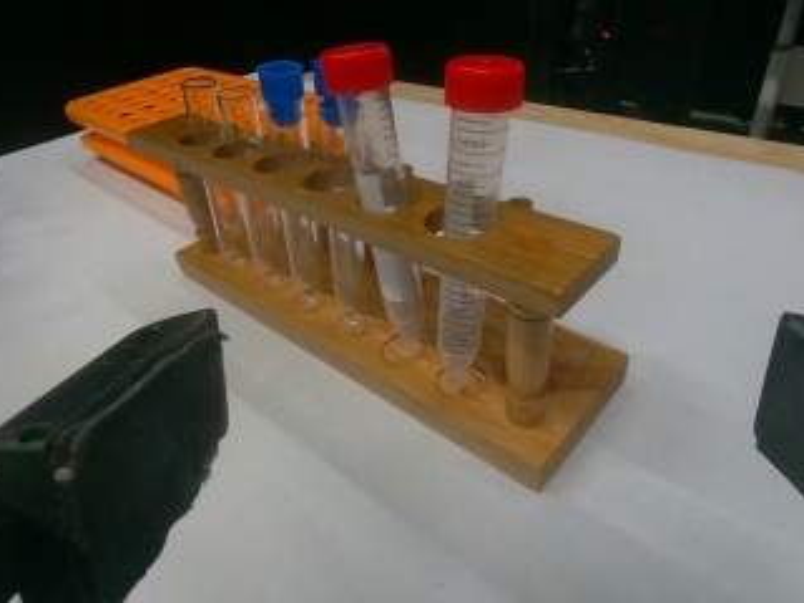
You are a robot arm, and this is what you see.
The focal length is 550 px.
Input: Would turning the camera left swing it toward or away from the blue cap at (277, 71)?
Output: toward
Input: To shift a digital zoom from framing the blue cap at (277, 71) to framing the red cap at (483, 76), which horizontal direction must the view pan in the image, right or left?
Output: right
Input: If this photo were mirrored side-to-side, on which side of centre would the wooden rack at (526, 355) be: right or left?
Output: left
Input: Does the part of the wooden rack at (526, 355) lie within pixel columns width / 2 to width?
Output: yes
